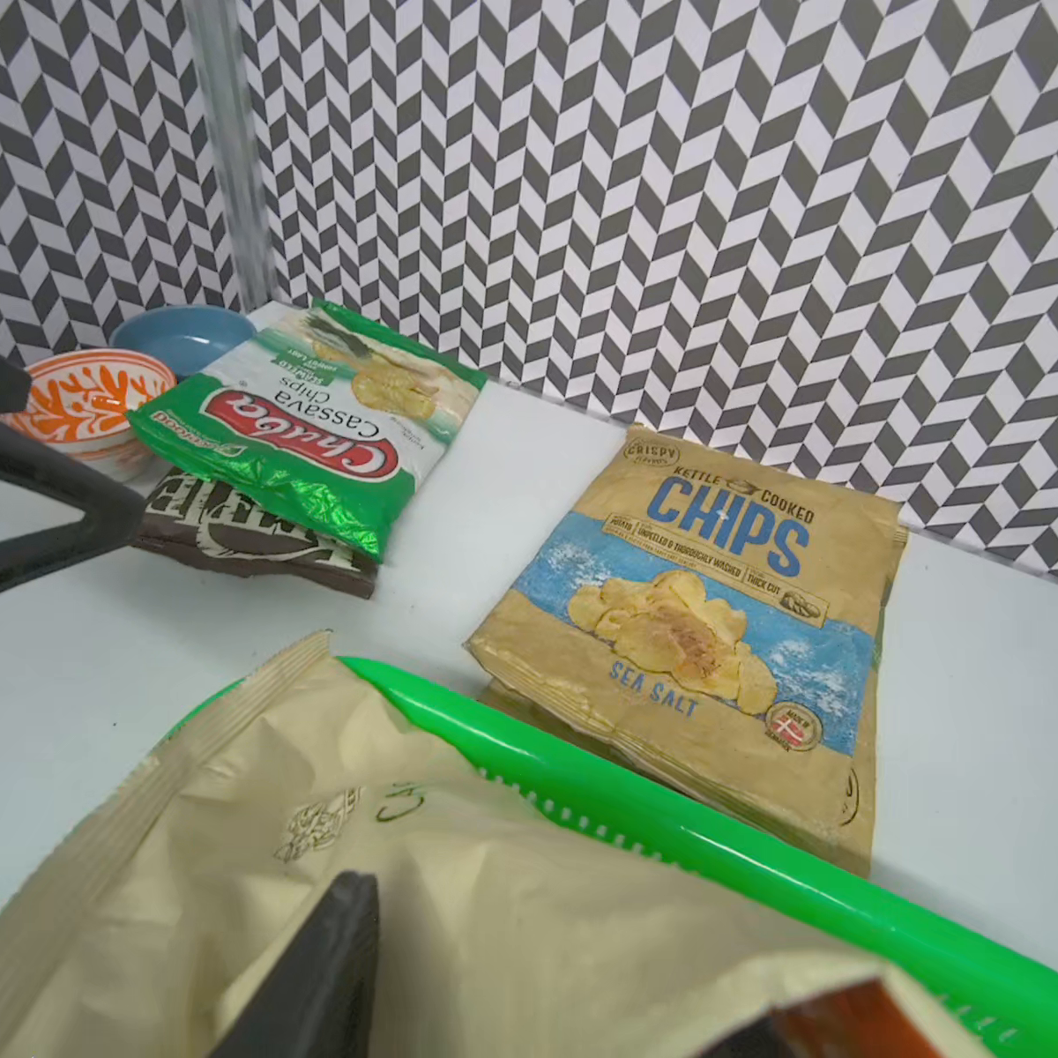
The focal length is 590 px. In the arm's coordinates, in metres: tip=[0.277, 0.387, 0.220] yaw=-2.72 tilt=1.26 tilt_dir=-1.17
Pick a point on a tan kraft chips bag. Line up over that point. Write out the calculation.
Tan kraft chips bag: at (688, 619)
Going straight down, the gripper lands: below the picture
Offset right in the picture: about 0.163 m
Offset up in the picture: about 0.221 m
Picture right, in the arm's axes = (cos(yaw), sin(yaw)) = (cos(-2.72), sin(-2.72)) = (-0.912, -0.409)
Picture up, in the arm's axes = (-sin(yaw), cos(yaw)) = (0.409, -0.912)
Move = offset right * picture right + offset up * picture up = 0.163 * (-0.912, -0.409) + 0.221 * (0.409, -0.912) = (-0.058, -0.268) m
Target = tip + move = (0.277, 0.387) + (-0.058, -0.268) = (0.219, 0.119) m
Distance to move = sqrt((-0.058)^2 + (-0.268)^2) = 0.274 m
Lined up already (within 0.02 m)? 0.274 >= 0.02, so no
